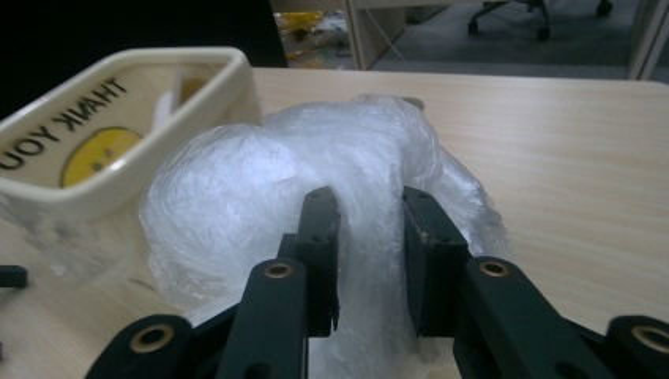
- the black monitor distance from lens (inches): 39
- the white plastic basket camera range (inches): 11
